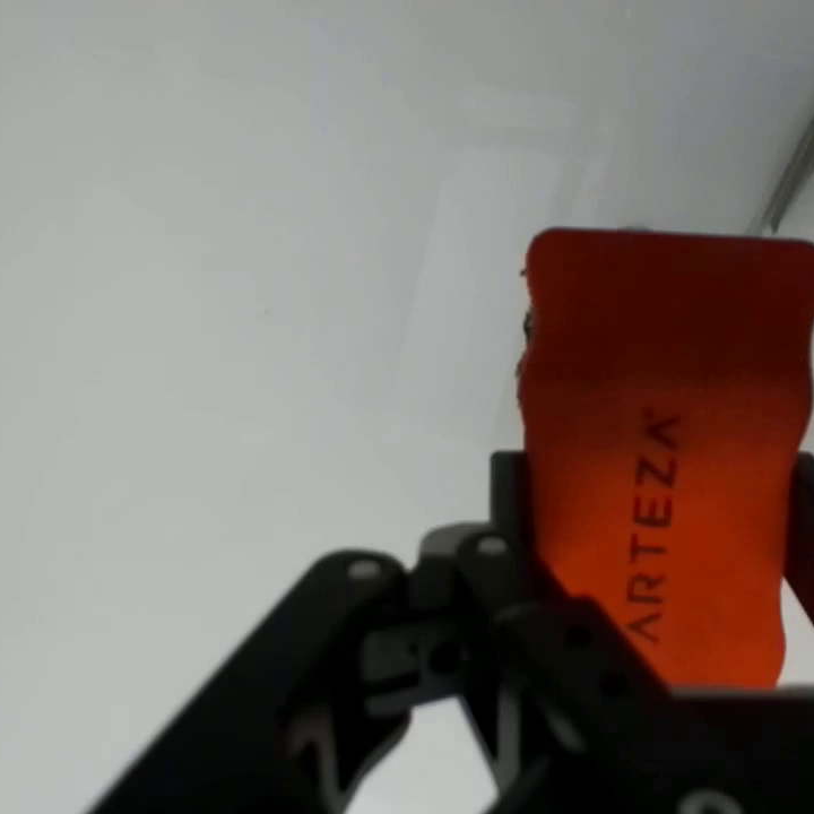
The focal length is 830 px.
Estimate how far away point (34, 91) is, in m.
0.278
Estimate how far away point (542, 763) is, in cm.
8.7
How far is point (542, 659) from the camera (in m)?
0.092
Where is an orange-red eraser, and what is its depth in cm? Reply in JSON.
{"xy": [672, 338], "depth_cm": 14.7}
